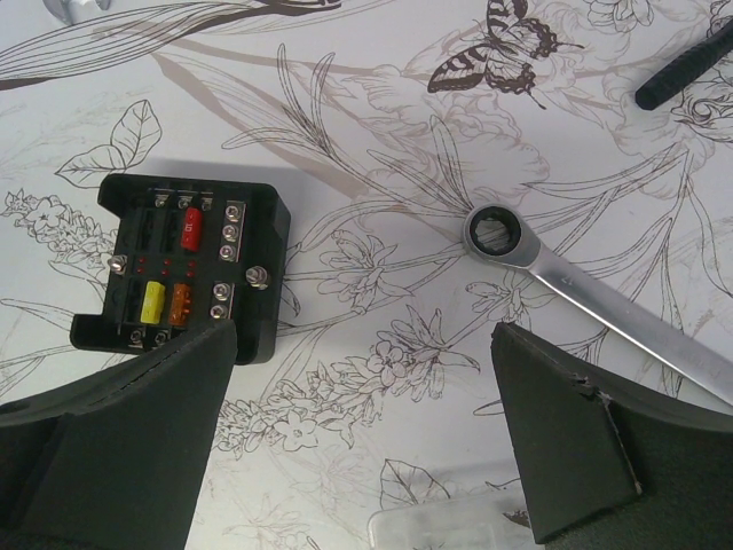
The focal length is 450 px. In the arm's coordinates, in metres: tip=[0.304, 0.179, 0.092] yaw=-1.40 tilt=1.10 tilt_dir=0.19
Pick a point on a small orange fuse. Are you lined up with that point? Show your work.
Small orange fuse: pixel (179, 314)
Where the gripper would land if lowered straight down: (365, 348)
Offset right in the image ≈ -0.085 m
Offset up in the image ≈ 0.015 m
Image right, in the arm's axes = (cos(yaw), sin(yaw)) = (cos(-1.40), sin(-1.40)) = (0.170, -0.985)
Image up, in the arm's axes = (-sin(yaw), cos(yaw)) = (0.985, 0.170)
Move = offset right × image right + offset up × image up = -0.085 × (0.170, -0.985) + 0.015 × (0.985, 0.170) = (0.000, 0.086) m
New position = tip + move = (0.304, 0.179) + (0.000, 0.086) = (0.304, 0.265) m
Length of the move = √(0.000² + 0.086²) = 0.086 m
Lined up (within 0.02 m)? 0.086 ≥ 0.02, so no
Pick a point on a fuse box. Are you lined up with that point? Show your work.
Fuse box: pixel (199, 246)
Where the gripper would land if lowered straight down: (365, 348)
Offset right in the image ≈ -0.079 m
Offset up in the image ≈ 0.047 m
Image right, in the arm's axes = (cos(yaw), sin(yaw)) = (cos(-1.40), sin(-1.40)) = (0.170, -0.985)
Image up, in the arm's axes = (-sin(yaw), cos(yaw)) = (0.985, 0.170)
Move = offset right × image right + offset up × image up = -0.079 × (0.170, -0.985) + 0.047 × (0.985, 0.170) = (0.033, 0.086) m
New position = tip + move = (0.304, 0.179) + (0.033, 0.086) = (0.337, 0.265) m
Length of the move = √(0.033² + 0.086²) = 0.092 m
Lined up (within 0.02 m)? 0.092 ≥ 0.02, so no
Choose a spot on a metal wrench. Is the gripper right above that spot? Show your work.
Metal wrench: pixel (699, 363)
Where the gripper would land if lowered straight down: (365, 348)
Offset right in the image ≈ 0.165 m
Offset up in the image ≈ -0.009 m
Image right, in the arm's axes = (cos(yaw), sin(yaw)) = (cos(-1.40), sin(-1.40)) = (0.170, -0.985)
Image up, in the arm's axes = (-sin(yaw), cos(yaw)) = (0.985, 0.170)
Move = offset right × image right + offset up × image up = 0.165 × (0.170, -0.985) + (-0.009) × (0.985, 0.170) = (0.019, -0.164) m
New position = tip + move = (0.304, 0.179) + (0.019, -0.164) = (0.323, 0.015) m
Length of the move = √(0.019² + (-0.164)²) = 0.165 m
Lined up (within 0.02 m)? 0.165 ≥ 0.02, so no
